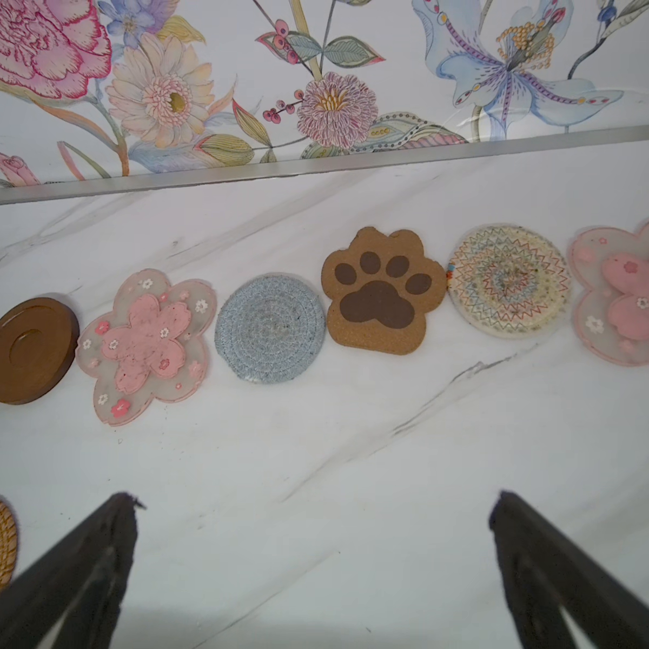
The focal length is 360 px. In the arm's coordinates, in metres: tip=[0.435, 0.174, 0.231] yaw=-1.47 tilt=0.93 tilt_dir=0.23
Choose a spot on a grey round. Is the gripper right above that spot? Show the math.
Grey round: at (271, 329)
Going straight down, the gripper lands at: (355, 499)
Gap right in the picture ~ -0.072 m
Gap up in the picture ~ 0.139 m
Picture right, in the arm's axes = (cos(yaw), sin(yaw)) = (cos(-1.47), sin(-1.47)) = (0.101, -0.995)
Picture up, in the arm's axes = (-sin(yaw), cos(yaw)) = (0.995, 0.101)
Move = gap right * picture right + gap up * picture up = -0.072 * (0.101, -0.995) + 0.139 * (0.995, 0.101) = (0.131, 0.086) m
Goal = tip + move = (0.435, 0.174) + (0.131, 0.086) = (0.566, 0.260) m
Distance to move = sqrt(0.131**2 + 0.086**2) = 0.157 m
Lined up (within 0.02 m)? 0.157 >= 0.02, so no
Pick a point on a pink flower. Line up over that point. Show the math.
Pink flower: at (146, 345)
Going straight down, the gripper lands at: (355, 499)
Gap right in the picture ~ -0.204 m
Gap up in the picture ~ 0.134 m
Picture right, in the arm's axes = (cos(yaw), sin(yaw)) = (cos(-1.47), sin(-1.47)) = (0.101, -0.995)
Picture up, in the arm's axes = (-sin(yaw), cos(yaw)) = (0.995, 0.101)
Move = gap right * picture right + gap up * picture up = -0.204 * (0.101, -0.995) + 0.134 * (0.995, 0.101) = (0.113, 0.217) m
Goal = tip + move = (0.435, 0.174) + (0.113, 0.217) = (0.548, 0.391) m
Distance to move = sqrt(0.113**2 + 0.217**2) = 0.245 m
Lined up before the move (within 0.02 m)? 0.245 >= 0.02, so no
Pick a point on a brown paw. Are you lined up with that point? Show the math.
Brown paw: at (383, 292)
Going straight down, the gripper lands at: (355, 499)
Gap right in the picture ~ 0.037 m
Gap up in the picture ~ 0.164 m
Picture right, in the arm's axes = (cos(yaw), sin(yaw)) = (cos(-1.47), sin(-1.47)) = (0.101, -0.995)
Picture up, in the arm's axes = (-sin(yaw), cos(yaw)) = (0.995, 0.101)
Move = gap right * picture right + gap up * picture up = 0.037 * (0.101, -0.995) + 0.164 * (0.995, 0.101) = (0.167, -0.020) m
Goal = tip + move = (0.435, 0.174) + (0.167, -0.020) = (0.602, 0.154) m
Distance to move = sqrt(0.167**2 + (-0.020)**2) = 0.168 m
Lined up (within 0.02 m)? 0.168 >= 0.02, so no
